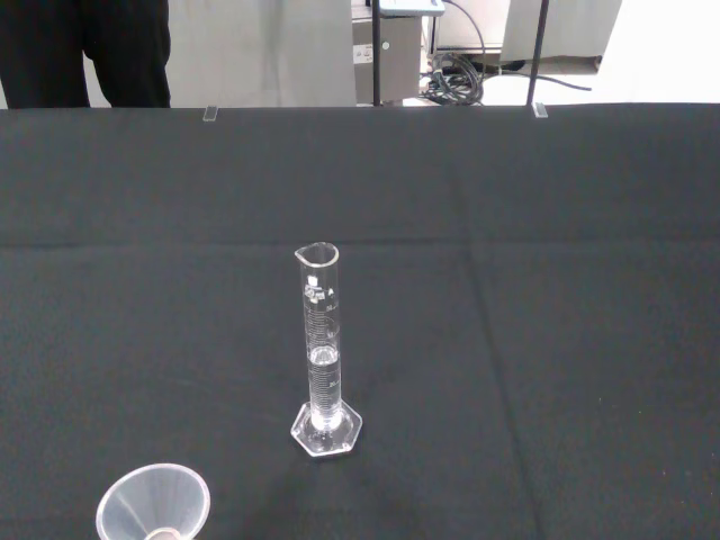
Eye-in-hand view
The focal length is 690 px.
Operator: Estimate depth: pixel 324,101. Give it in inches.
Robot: Looks like 85.4 in.
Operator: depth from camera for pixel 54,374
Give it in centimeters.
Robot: Pixel 54,374 sits about 64.8 cm away.
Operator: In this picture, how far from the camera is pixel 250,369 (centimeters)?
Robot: Depth: 65.2 cm.
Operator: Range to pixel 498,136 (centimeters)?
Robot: Looks like 98.9 cm.
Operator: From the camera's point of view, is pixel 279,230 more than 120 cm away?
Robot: No.
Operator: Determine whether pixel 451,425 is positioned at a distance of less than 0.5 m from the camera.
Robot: No.
